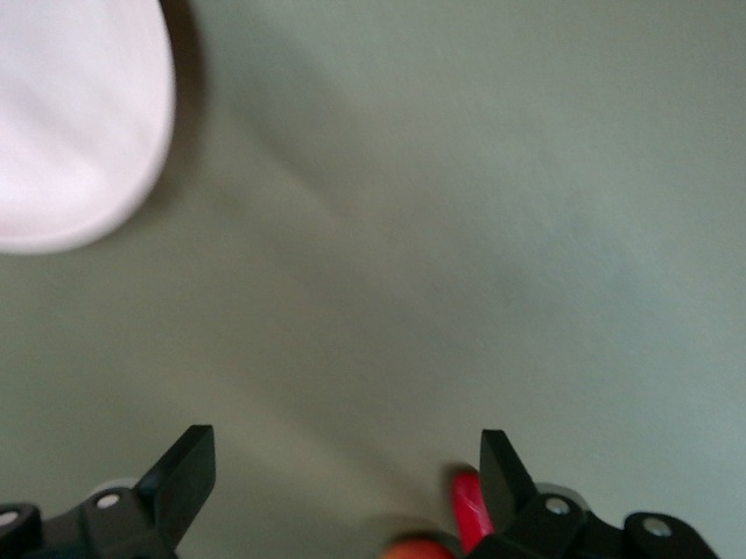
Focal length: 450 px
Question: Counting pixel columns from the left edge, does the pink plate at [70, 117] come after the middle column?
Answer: no

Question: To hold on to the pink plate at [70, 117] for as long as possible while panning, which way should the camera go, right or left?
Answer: left

